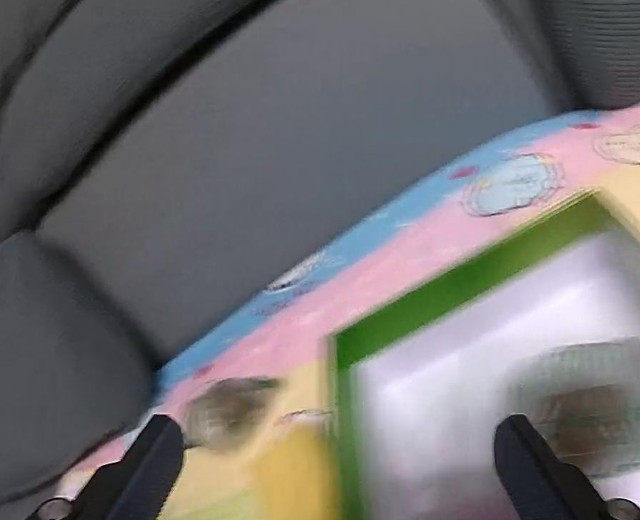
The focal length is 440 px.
(1) Please report the distance between the lens and the grey sofa near 272,112. (in m) Digits only.
Solution: 0.548
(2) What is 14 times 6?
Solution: 84
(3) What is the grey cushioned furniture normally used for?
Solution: It is normally used for sitting or lounging on.
(4) Is it more than 0.2 m from the camera to the spot at 562,158? Yes or no?
Solution: yes
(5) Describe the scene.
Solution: A blurry, tilted view shows a colorful patterned surface with a green-edged, white-lined box or tray on it, holding a clear item with something brown. Outside the box are a small brownish-grey item and something yellow. Grey cushioned seating fills the background, and two dark gripper fingertips show at the bottom.
(6) Tell me the distance from the camera to the spot at 51,73. (in m) Digits only.
Solution: 0.507
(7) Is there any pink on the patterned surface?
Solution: Yes, the patterned surface has a pink band.
